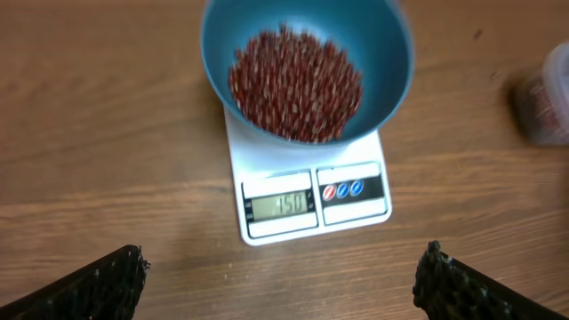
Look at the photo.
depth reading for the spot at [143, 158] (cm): 28.7
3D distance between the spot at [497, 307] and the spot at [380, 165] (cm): 24.2
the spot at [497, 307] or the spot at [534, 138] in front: spot at [497, 307]
